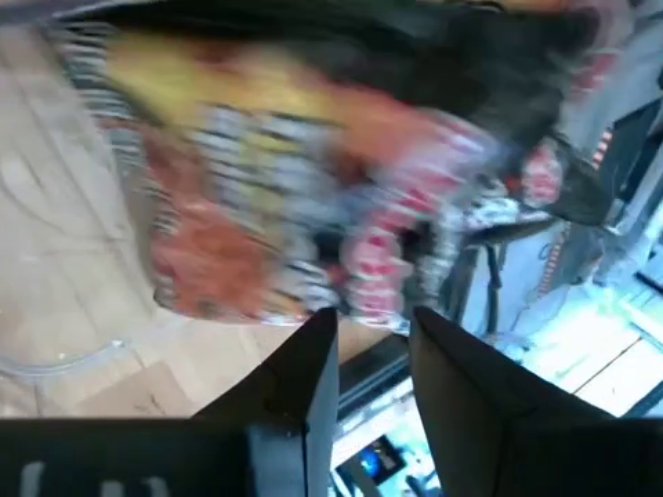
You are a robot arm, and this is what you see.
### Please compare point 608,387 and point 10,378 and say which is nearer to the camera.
Point 10,378.

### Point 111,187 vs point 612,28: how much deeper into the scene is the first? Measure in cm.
About 2.9 cm.

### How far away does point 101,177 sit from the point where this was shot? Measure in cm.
About 14.8 cm.

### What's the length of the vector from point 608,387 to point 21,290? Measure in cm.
About 357.9 cm.

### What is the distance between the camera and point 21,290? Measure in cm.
About 15.6 cm.

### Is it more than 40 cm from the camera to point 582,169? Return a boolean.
False

